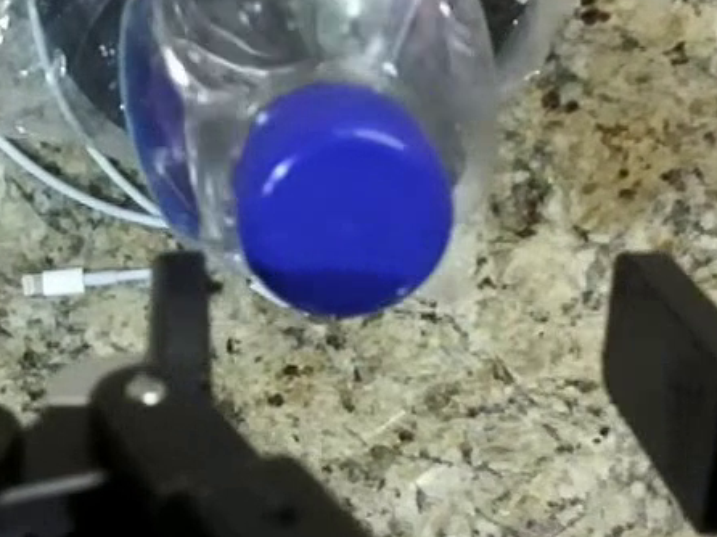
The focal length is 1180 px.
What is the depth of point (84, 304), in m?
0.352
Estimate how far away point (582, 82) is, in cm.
33.4
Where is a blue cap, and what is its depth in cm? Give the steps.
Position in the image: (344, 200)
Endpoints: (343, 84), (343, 315)
Apparent size = 315 - 84 = 231 px
Actual size ~ 3.1 cm
Depth = focal length * actual size / apparent size = 1180 * 3.1 / 231 = 15.8 cm
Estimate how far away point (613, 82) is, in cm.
33.5
